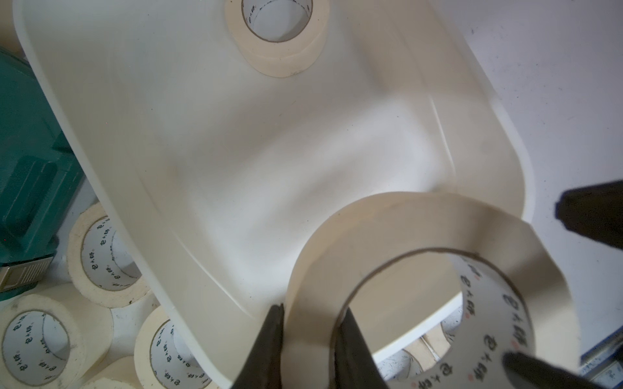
Please tell me whether the spot at x=510, y=145 or the spot at x=432, y=169 is farther from the camera.
spot at x=432, y=169
Please compute the straight-line distance between the spot at x=226, y=68 and the spot at x=432, y=169. (Unit: mm) A rough figure will do. Just the number.
283
Is the spot at x=281, y=147 less than 380 millimetres away from where the picture was taken?
yes
How much distance separates the camera from the spot at x=238, y=53? (Unit: mm) A rough figure will do. Just the number.
278
depth from camera for the spot at x=186, y=29
(Unit: mm) A rough figure will do. Just the number.
281
Determine the distance from the spot at x=238, y=53 to the spot at x=186, y=29. (Unit: mm) A rough figure will do. Just the number.
75
distance from the spot at x=201, y=257 to the spot at x=510, y=145? (Unit: mm) A rough figure will do. Just the number.
319
Guess how far the spot at x=201, y=257 is from the lens. (Unit: mm) A rough figure will do. Just the number.
244
